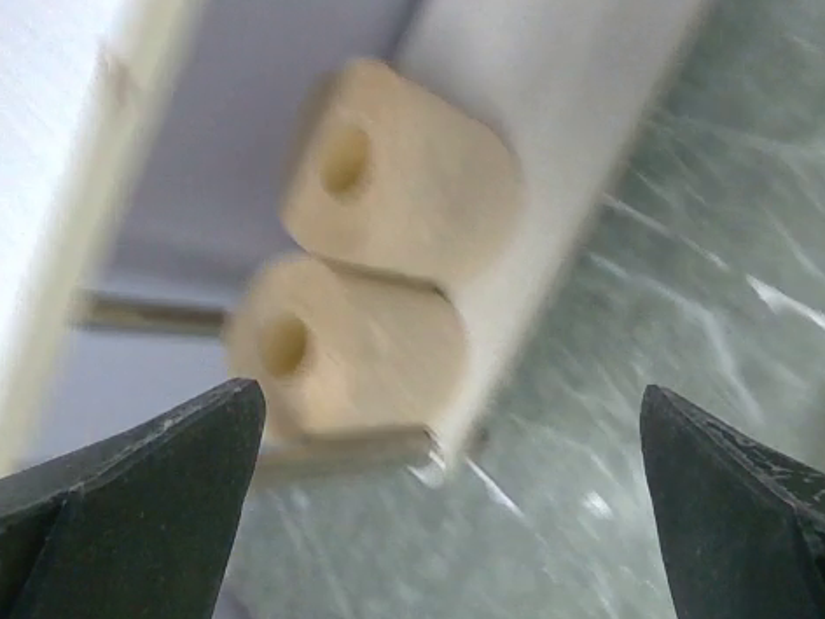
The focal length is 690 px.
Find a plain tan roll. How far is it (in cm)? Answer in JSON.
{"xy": [406, 187], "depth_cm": 36.9}
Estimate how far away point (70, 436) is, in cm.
50.2
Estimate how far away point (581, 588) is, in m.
0.47
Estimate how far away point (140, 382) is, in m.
0.52
